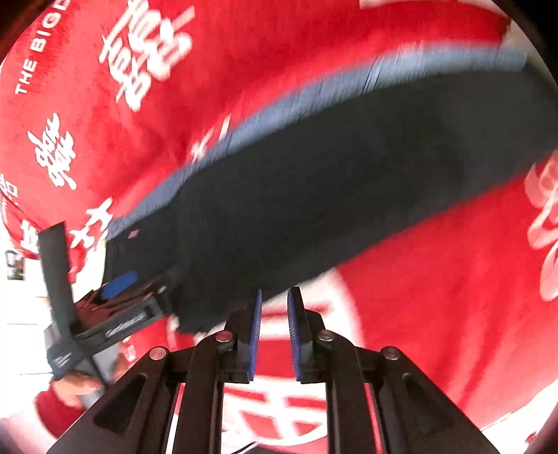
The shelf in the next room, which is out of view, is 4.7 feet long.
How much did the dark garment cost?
The photo doesn't show what the garment cost, so I can't tell.

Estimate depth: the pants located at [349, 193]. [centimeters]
15.3 centimetres

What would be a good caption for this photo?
A folded dark garment lies across a red cloth with white writing, with black gripper jaws in front.

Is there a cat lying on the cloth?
No, there isn't.

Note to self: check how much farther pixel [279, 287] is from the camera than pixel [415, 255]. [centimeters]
4.1 centimetres

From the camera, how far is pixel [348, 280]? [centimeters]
14.7 centimetres

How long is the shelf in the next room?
The shelf in the next room is 4.7 feet long.

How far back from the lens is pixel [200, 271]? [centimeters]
21.7 centimetres

